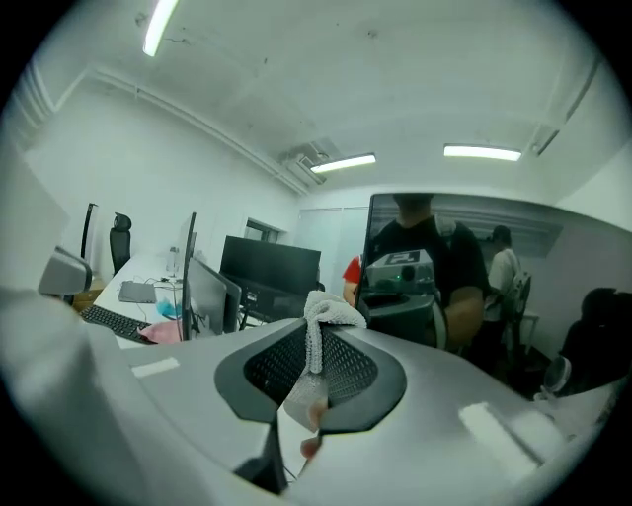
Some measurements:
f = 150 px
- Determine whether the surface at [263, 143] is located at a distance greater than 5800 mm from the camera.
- No.
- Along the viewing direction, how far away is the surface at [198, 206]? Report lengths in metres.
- Approx. 2.065 m.
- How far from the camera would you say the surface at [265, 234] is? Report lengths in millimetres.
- Approx. 3602 mm.
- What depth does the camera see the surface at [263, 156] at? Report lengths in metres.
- Approx. 2.471 m.
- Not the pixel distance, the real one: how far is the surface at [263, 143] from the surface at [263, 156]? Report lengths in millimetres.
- Approx. 633 mm.
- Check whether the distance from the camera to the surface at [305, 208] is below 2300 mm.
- No.
